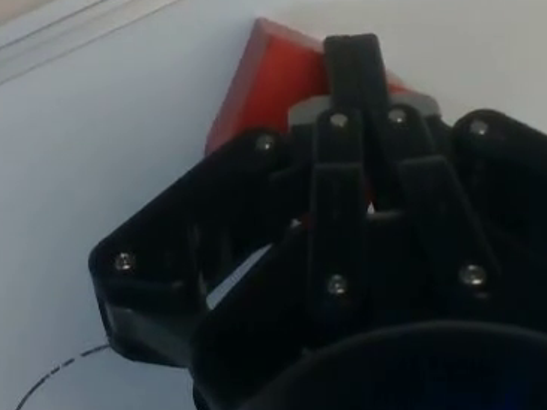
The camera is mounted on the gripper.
Determine whether the spot at (x=69, y=24) or the spot at (x=100, y=391) is closer to the camera.
The spot at (x=69, y=24)
What is the depth value of the spot at (x=516, y=84)? Roughly is fine.
Approximately 32 cm
Depth of the spot at (x=108, y=163) from the viewer? Roughly is fine.
Approximately 31 cm
